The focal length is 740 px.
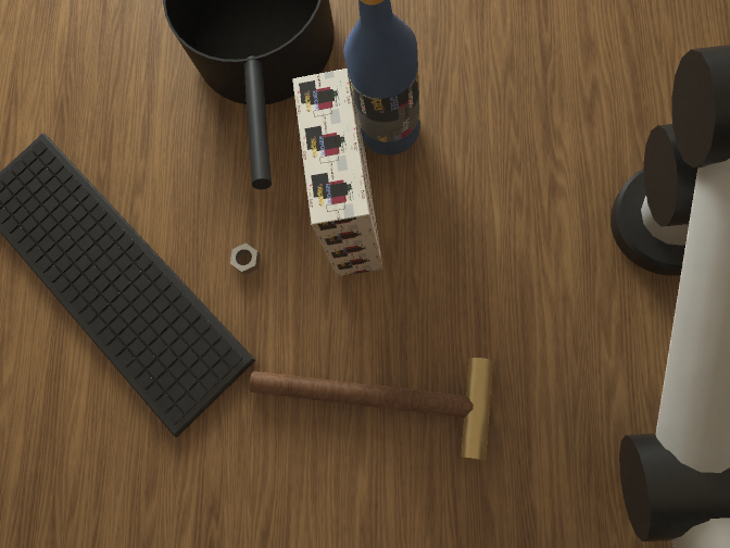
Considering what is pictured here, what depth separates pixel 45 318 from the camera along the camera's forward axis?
0.929 metres

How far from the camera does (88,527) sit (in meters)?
0.858

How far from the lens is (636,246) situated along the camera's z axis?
0.850 m

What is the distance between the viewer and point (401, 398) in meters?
0.840

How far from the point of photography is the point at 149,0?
103.4 cm

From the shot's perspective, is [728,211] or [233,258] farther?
[233,258]

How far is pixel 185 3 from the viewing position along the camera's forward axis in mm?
958

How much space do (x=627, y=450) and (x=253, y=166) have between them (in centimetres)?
47.7

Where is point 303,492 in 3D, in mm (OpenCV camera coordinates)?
(-70, 249, 848)

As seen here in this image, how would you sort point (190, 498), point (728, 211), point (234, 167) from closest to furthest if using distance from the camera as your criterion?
point (728, 211) → point (190, 498) → point (234, 167)

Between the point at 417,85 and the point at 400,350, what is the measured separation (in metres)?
0.304

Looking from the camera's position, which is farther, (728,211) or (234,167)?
(234,167)

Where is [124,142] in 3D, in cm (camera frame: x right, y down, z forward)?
(-32.3, -17.6, 98.1)

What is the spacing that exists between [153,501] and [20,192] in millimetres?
439

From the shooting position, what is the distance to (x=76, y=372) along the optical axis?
35.71 inches

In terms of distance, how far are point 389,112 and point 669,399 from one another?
409mm

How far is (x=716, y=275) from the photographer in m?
0.646
